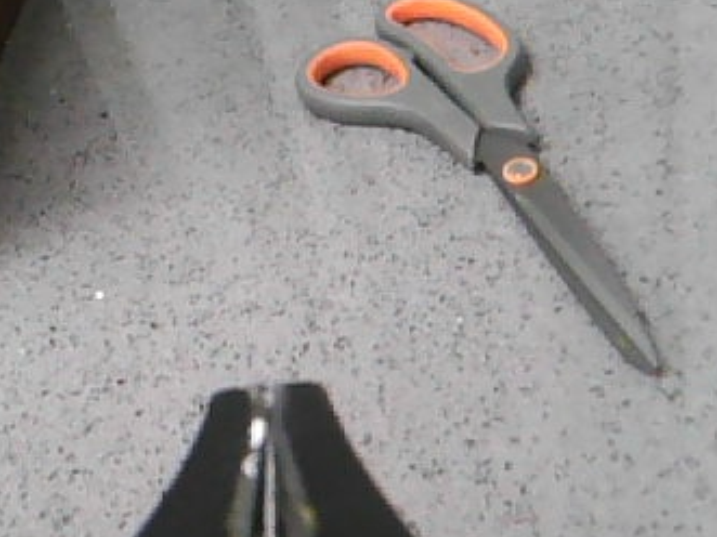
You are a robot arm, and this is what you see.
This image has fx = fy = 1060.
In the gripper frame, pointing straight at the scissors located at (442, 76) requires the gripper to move down.
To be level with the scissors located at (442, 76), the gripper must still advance 26.5 centimeters.
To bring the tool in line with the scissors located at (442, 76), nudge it right.
